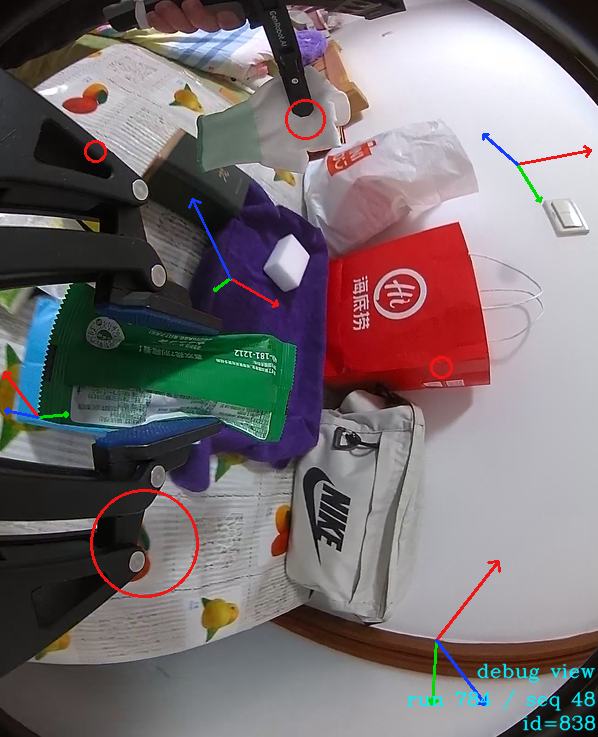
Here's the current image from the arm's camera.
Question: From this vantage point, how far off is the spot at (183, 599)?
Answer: 234 mm

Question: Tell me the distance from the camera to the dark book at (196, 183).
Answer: 245 mm

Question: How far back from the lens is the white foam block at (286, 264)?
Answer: 379 mm

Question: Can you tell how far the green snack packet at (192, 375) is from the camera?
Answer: 108 mm

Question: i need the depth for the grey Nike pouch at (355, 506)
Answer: 342 mm

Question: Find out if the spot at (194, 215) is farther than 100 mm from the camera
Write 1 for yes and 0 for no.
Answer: 1

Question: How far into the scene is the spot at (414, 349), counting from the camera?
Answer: 362 mm

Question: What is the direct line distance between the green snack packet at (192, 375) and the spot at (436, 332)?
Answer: 332 mm

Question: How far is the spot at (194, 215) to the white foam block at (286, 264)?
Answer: 142 mm

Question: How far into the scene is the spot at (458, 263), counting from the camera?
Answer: 347 mm

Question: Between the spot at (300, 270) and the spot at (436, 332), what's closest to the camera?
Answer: the spot at (436, 332)

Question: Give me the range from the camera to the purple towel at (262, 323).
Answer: 382 mm

